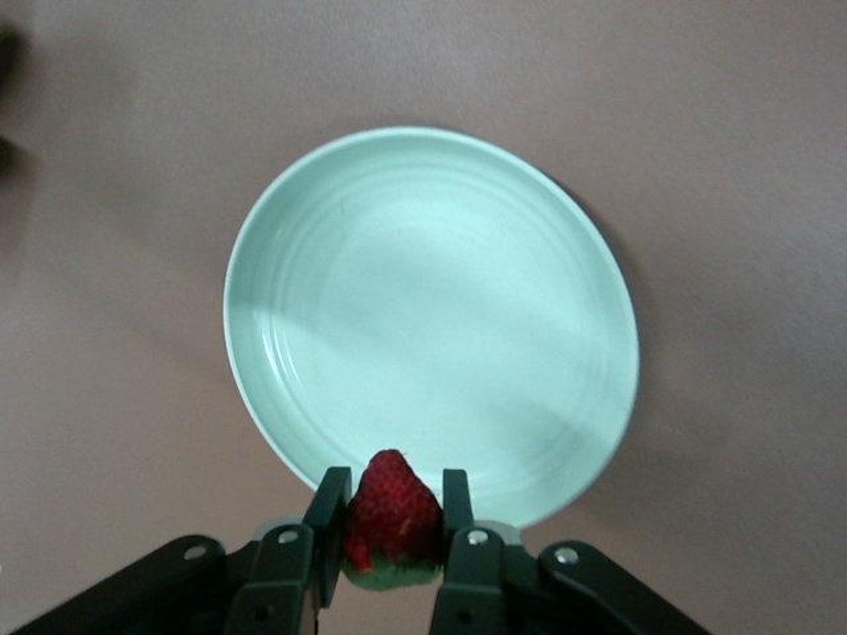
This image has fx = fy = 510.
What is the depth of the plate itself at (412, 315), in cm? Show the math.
True size: about 19.3 cm
Edges: (227, 280), (636, 357)
Size in pixels = sqrt((636 - 227)^2 + (357 - 280)^2) = 416 px
Distance from the camera = focal length * true size / size in pixels = 510 * 19.3 / 416 = 23.7 cm
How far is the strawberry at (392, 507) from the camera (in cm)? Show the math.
True size: about 3.7 cm
Edges: (392, 450), (392, 586)
Size in pixels = 586 - 450 = 136 px
Distance from the camera = focal length * true size / size in pixels = 510 * 3.7 / 136 = 13.9 cm
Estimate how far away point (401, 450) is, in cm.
28.0
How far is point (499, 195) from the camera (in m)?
0.222
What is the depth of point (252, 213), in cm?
23.8
